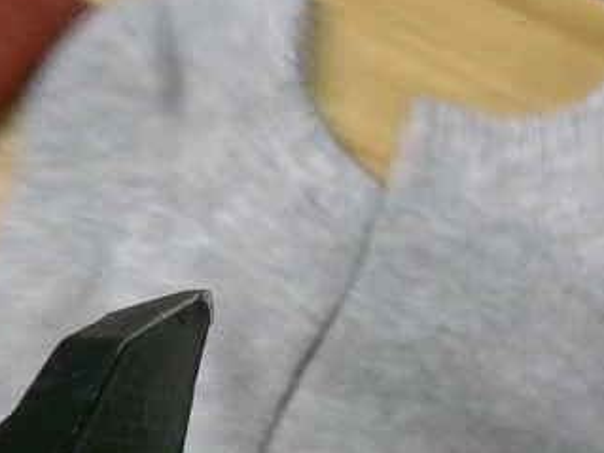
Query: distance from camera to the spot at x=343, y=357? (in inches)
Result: Roughly 7.2 inches.
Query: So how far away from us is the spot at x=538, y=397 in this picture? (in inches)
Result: Roughly 7.0 inches.
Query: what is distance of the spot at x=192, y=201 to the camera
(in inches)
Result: Roughly 7.5 inches.
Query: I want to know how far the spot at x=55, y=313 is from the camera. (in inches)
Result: Roughly 7.3 inches.
